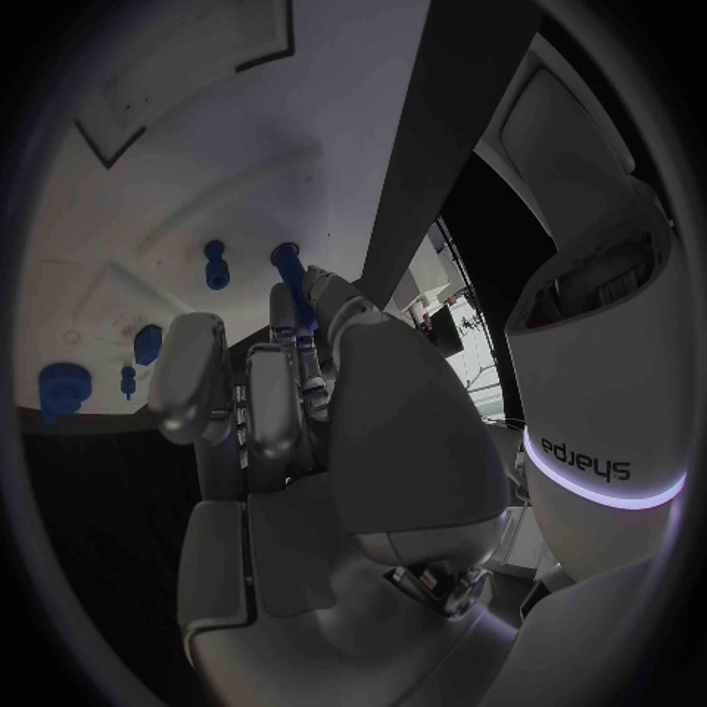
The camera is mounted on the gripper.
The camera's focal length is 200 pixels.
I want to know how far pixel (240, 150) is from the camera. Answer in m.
0.063 m
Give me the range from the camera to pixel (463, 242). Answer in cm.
96.2 cm
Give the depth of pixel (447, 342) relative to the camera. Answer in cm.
155.4 cm
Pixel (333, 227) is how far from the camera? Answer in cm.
14.2 cm
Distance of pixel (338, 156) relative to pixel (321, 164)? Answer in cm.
1.0 cm
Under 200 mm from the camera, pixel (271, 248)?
yep
